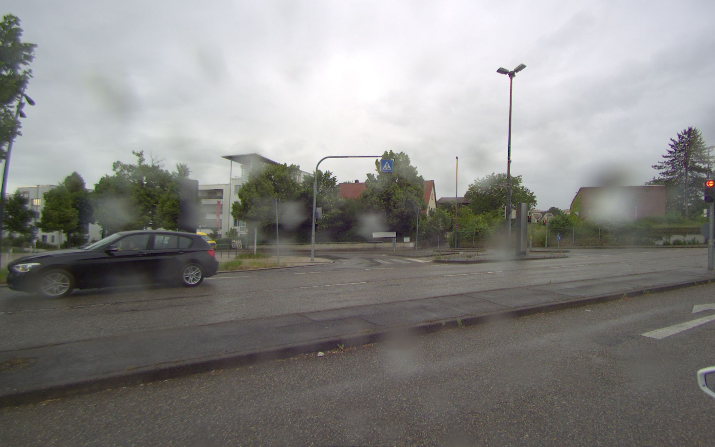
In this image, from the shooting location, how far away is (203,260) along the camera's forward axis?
9.55 m

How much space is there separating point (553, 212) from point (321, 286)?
38.6 m

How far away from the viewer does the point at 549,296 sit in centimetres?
724

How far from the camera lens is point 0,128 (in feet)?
34.9

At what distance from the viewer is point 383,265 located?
15.1m

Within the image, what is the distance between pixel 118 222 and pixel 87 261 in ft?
105

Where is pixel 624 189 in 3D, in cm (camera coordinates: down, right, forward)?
(-674, 4992, 6932)

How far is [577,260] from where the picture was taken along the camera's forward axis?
17.0 m

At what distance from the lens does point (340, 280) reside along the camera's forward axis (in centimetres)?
1034

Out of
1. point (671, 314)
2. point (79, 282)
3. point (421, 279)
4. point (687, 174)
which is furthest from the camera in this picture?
point (687, 174)

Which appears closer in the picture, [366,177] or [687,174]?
[366,177]

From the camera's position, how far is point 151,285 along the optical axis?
899 centimetres

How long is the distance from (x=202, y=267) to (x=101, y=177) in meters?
65.5

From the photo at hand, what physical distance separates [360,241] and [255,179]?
21.1 meters

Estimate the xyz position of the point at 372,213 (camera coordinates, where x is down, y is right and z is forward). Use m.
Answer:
(-1.55, 1.53, 45.83)

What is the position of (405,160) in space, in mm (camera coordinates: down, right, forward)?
(-7570, 5432, 43934)

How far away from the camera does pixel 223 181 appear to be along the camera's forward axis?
76874 mm

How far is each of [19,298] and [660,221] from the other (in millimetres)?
52032

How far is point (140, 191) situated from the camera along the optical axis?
179ft

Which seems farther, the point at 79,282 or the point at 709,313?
the point at 79,282

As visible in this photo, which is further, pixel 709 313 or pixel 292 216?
pixel 292 216

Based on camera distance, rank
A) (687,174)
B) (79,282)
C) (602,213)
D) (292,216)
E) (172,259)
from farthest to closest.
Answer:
1. (687,174)
2. (292,216)
3. (602,213)
4. (172,259)
5. (79,282)

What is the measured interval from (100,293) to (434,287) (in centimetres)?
762
